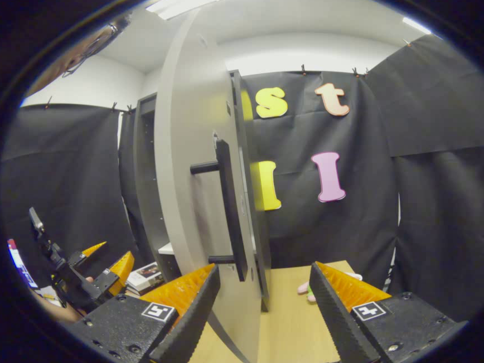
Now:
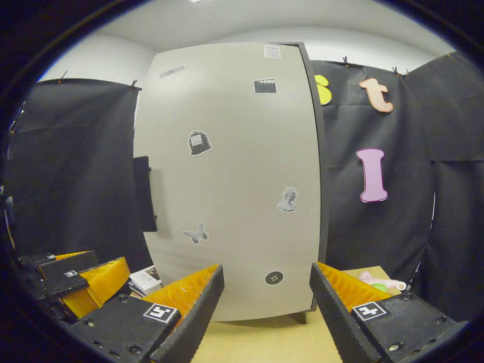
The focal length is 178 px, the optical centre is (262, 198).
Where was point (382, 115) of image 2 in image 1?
[337, 118]
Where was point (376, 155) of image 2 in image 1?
[330, 157]
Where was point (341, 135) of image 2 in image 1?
[298, 142]
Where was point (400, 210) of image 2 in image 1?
[362, 206]
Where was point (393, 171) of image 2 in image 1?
[352, 170]
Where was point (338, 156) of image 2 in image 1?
[295, 162]
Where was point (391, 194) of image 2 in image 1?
[349, 192]
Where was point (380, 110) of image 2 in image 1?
[335, 114]
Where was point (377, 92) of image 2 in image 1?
[332, 96]
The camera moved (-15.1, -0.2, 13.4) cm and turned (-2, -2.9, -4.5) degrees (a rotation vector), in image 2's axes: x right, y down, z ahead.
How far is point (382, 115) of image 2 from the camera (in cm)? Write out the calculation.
Match in image 1: (337, 118)
Lens distortion: too large to triangulate
Depth by eye ≈ 81.1 cm
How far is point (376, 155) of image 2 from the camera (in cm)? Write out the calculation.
Match in image 1: (330, 157)
Lens distortion: too large to triangulate
Depth by eye ≈ 84.5 cm
